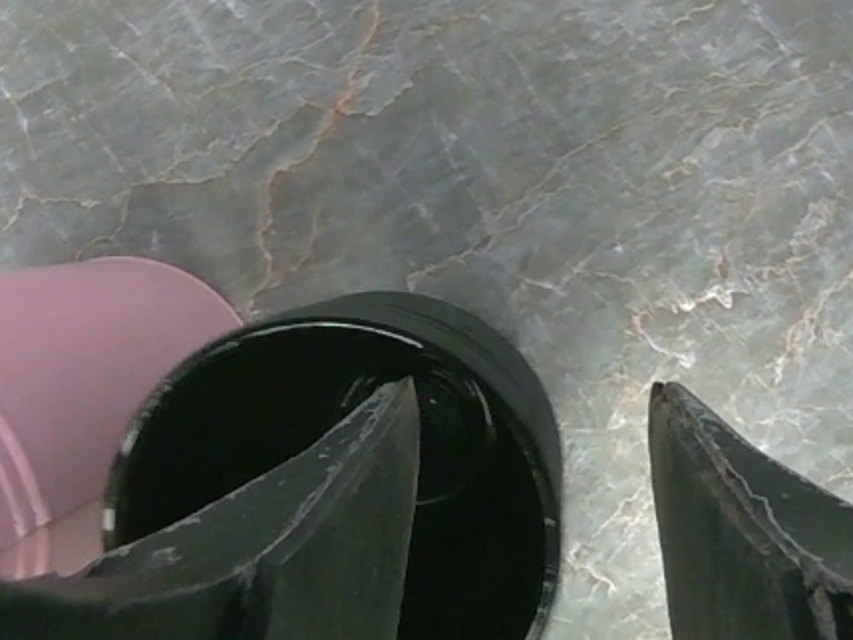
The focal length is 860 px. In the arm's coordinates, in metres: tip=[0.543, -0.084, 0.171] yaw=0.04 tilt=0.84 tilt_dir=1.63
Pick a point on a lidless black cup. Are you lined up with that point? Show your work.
Lidless black cup: at (267, 388)
Where the gripper would land if lowered straight down: (546, 331)
Offset right in the image ≈ -0.060 m
Offset up in the image ≈ -0.004 m
Image right, in the arm's axes = (cos(yaw), sin(yaw)) = (cos(0.04), sin(0.04)) = (0.999, 0.040)
Image up, in the arm's axes = (-sin(yaw), cos(yaw)) = (-0.040, 0.999)
Move = offset right × image right + offset up × image up = -0.060 × (0.999, 0.040) + (-0.004) × (-0.040, 0.999) = (-0.060, -0.006) m
Target = tip + move = (0.543, -0.084) + (-0.060, -0.006) = (0.483, -0.090) m
Distance to move = √((-0.060)² + (-0.006)²) = 0.060 m
Lined up (within 0.02 m)? 0.060 ≥ 0.02, so no
